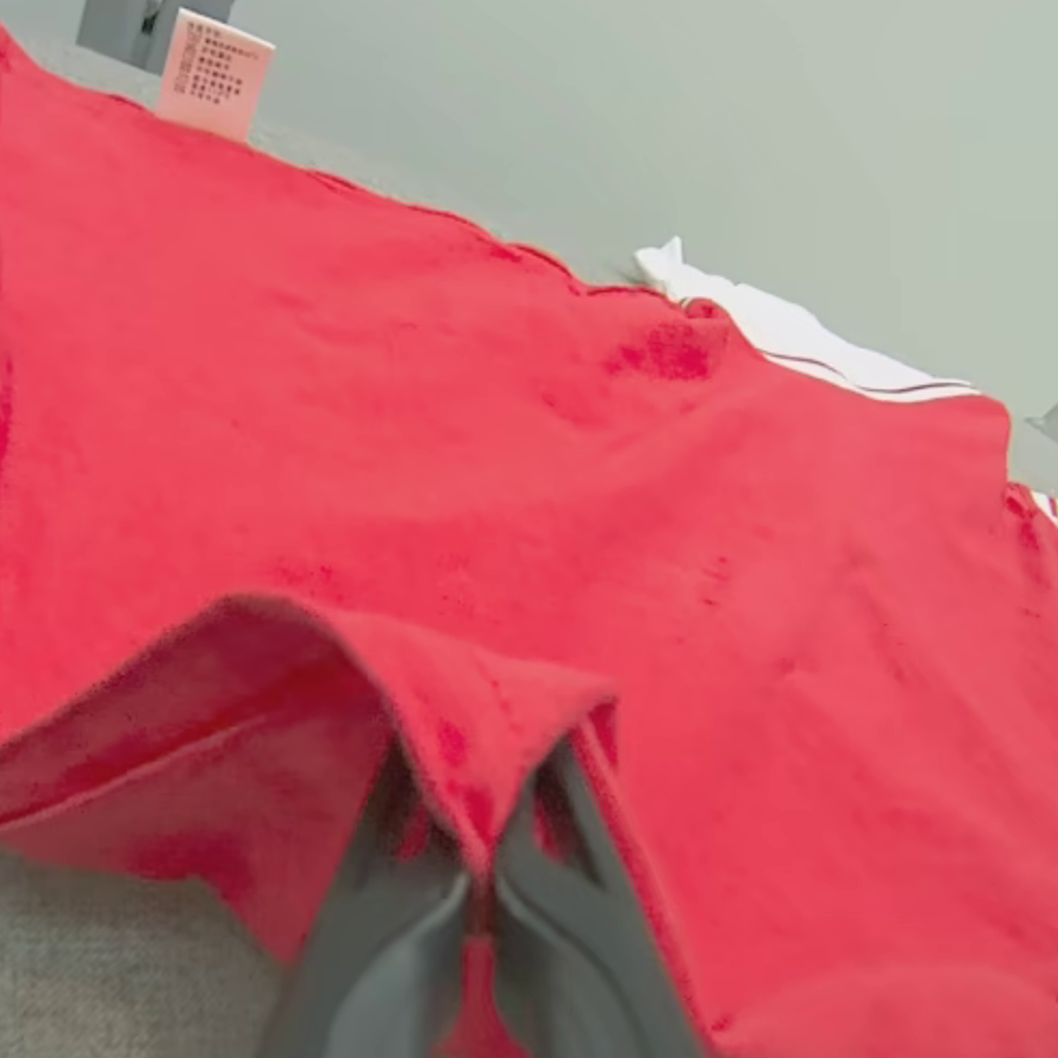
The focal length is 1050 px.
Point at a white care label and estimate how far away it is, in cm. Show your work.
Position in the image: (211, 78)
Edge pixels: (195, 126), (228, 26)
Apparent size = √((228 − 195)² + (126 − 26)²) = 105 px
Physical size ≈ 2.8 cm
Depth = focal length × physical size / apparent size = 1050 × 2.8 / 105 = 28.0 cm
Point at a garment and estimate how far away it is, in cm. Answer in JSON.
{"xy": [355, 487], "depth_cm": 23.9}
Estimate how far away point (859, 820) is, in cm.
25.3
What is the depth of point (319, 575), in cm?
21.3
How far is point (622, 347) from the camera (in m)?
0.343
